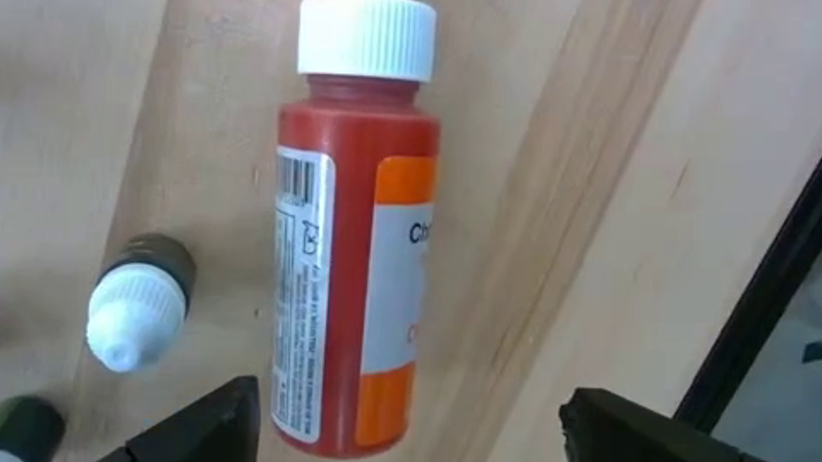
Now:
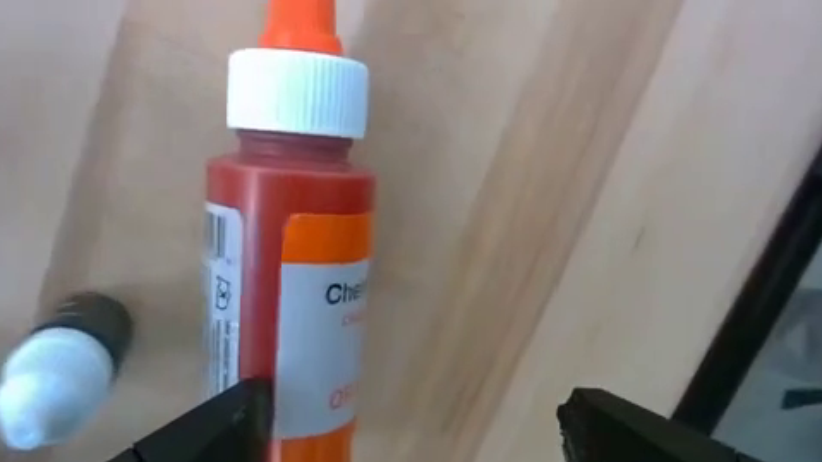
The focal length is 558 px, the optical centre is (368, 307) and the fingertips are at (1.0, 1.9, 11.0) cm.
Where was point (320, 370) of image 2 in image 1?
[401, 305]
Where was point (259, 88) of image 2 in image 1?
[334, 33]
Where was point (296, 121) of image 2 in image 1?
[369, 65]
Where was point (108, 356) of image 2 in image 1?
[181, 292]
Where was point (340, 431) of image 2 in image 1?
[407, 367]
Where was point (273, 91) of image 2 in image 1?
[347, 36]
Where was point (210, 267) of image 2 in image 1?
[290, 212]
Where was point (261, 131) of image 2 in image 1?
[335, 75]
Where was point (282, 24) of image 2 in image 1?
out of view
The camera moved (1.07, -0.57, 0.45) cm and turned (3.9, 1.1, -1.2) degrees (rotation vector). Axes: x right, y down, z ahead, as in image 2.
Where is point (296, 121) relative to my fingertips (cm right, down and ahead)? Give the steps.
In image 1: (369, 65)
Lens distortion: small
Without the rotation = (369, 65) rotated by (-3.9, -1.1, 1.2) degrees = (363, 109)
Shift in x = 363 - 296 = 67 px
Pixels from centre = 363 - 368 = -5 px
Depth = (focal length * move right - pixels from centre * move ahead) / shift = (558 * 1.07 - (-5) * 0.45) / 67 = (597.06 - (-2.25)) / 67 = 599.31 / 67 = 8.9 cm
Right of the camera = (x - centre x) * depth / focal length = (296 - 368) * 8.9 / 558 = -1.1 cm
Down from the camera = (y - centre y) * depth / focal length = (121 - 307) * 8.9 / 558 = -3.0 cm
From the fingertips = (right, down, depth) - fingertips = (-1.1, -3.0, 8.9) - (1.0, 1.9, 11.0) = (-2.1, -4.9, -2.1) cm
Between the fingers? no
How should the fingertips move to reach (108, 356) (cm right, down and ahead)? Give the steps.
In image 1: (181, 292)
Lens distortion: small
Without the rotation = (181, 292) rotated by (-3.9, -1.1, 1.2) degrees = (169, 326)
Shift in x = 169 - 108 = 61 px
Pixels from centre = 169 - 368 = -199 px
Depth = (focal length * move right - pixels from centre * move ahead) / shift = (558 * 1.07 - (-199) * 0.45) / 61 = (597.06 - (-89.55)) / 61 = 686.61 / 61 = 11.3 cm
Right of the camera = (x - centre x) * depth / focal length = (108 - 368) * 11.3 / 558 = -5.3 cm
Down from the camera = (y - centre y) * depth / focal length = (356 - 307) * 11.3 / 558 = 1.0 cm
From the fingertips = (right, down, depth) - fingertips = (-5.3, 1.0, 11.3) - (1.0, 1.9, 11.0) = (-6.3, -0.9, 0.3) cm
Between the fingers? no
